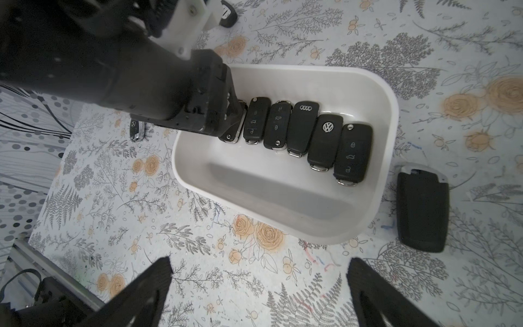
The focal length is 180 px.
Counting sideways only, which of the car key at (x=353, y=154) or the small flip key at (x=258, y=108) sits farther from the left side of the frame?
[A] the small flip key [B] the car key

B

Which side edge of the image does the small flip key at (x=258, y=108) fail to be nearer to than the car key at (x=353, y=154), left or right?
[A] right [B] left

A

